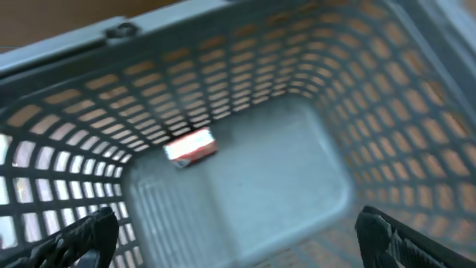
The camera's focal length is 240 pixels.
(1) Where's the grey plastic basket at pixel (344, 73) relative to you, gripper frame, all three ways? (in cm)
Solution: Right by 14.1 cm; up by 0.5 cm; forward by 25.2 cm
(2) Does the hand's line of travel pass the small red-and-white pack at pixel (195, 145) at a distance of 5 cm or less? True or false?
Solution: False
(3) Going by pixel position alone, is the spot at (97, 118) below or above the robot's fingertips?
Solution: Above
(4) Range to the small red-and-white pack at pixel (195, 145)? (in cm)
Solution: 37.0 cm
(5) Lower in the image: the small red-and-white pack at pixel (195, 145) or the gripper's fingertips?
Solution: The gripper's fingertips
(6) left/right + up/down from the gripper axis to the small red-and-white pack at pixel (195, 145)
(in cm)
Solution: Left by 6.5 cm; down by 10.6 cm
